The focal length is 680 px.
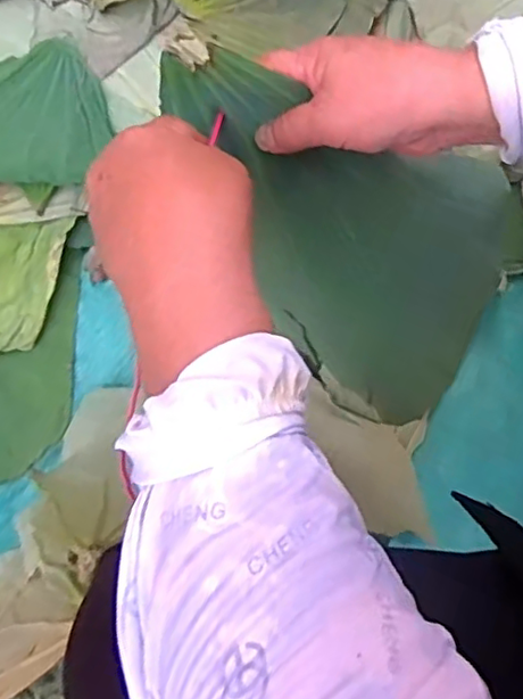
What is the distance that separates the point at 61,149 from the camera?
2.351 ft

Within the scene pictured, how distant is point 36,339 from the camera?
0.780 metres

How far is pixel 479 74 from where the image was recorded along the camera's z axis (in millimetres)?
284

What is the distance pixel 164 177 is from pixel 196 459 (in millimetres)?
109

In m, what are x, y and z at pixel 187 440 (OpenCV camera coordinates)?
(-0.022, 0.027, 0.236)

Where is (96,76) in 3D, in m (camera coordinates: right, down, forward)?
(-0.176, -0.298, 0.736)

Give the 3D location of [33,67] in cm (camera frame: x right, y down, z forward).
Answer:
(-23.7, -30.2, 72.8)

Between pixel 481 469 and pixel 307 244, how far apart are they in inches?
15.13

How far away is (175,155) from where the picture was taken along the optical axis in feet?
0.907

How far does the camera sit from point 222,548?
0.227 metres

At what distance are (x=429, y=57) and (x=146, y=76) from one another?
0.519 m

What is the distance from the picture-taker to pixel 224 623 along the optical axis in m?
0.219

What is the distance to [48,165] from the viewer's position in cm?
72.0

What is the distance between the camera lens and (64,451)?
734 mm

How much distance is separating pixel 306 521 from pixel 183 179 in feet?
0.448

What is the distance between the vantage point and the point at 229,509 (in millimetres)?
230
